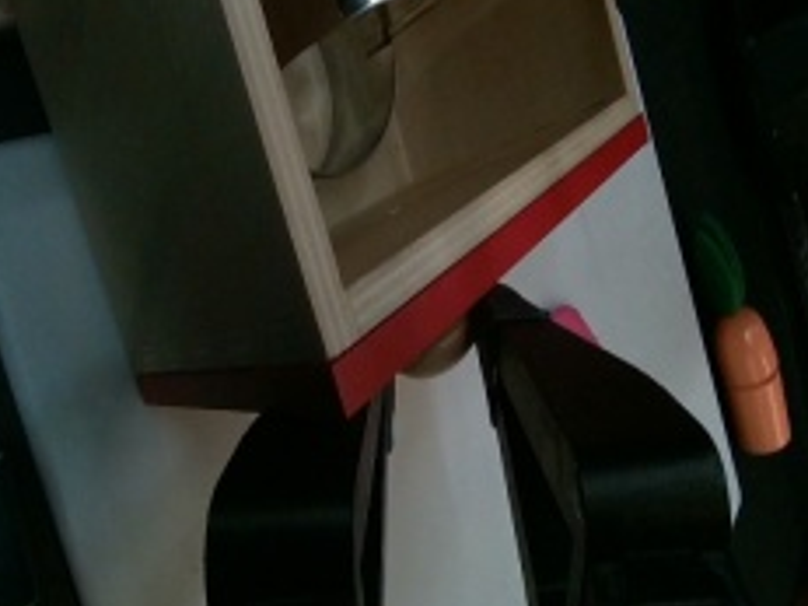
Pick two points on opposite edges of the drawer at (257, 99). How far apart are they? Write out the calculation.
Physical span ≈ 13.7 cm
Edges: (47, 99), (631, 99)
Span in the image = 631 − 47 = 584 px
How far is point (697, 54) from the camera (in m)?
0.448
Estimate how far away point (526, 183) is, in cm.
9.8
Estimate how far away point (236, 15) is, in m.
0.064
